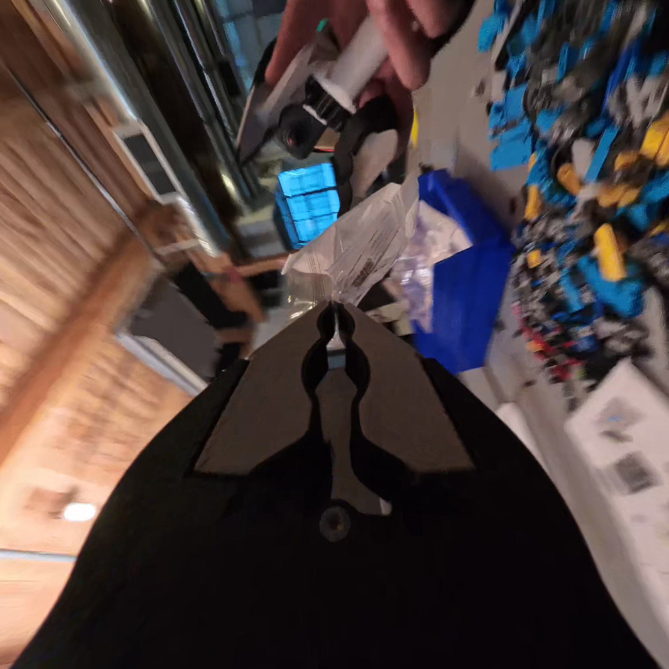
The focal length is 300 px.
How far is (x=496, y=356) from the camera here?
476 millimetres

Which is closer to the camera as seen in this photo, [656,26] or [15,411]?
[656,26]

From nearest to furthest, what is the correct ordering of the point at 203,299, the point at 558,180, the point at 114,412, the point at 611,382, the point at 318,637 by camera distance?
the point at 318,637, the point at 558,180, the point at 611,382, the point at 203,299, the point at 114,412

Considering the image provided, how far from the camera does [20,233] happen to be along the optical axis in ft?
7.810

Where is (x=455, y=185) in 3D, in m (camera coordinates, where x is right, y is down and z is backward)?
(0.173, -0.212, -0.421)

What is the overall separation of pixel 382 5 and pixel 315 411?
218 mm

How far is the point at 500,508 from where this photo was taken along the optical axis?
0.057 metres

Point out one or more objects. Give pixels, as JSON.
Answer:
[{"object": "clear plastic bag", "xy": [353, 255]}]

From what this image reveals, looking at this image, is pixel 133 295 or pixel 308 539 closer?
pixel 308 539

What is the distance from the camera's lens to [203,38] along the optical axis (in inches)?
178.46

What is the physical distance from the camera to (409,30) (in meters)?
0.165

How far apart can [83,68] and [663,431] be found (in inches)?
183.94

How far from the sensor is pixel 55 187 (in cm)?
272.5

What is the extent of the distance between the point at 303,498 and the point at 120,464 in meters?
3.370

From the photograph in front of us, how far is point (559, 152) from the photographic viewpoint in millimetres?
208

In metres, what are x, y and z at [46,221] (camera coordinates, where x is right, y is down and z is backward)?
(-2.461, -0.971, -2.599)

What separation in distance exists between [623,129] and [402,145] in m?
0.127

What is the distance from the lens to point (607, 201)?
181mm
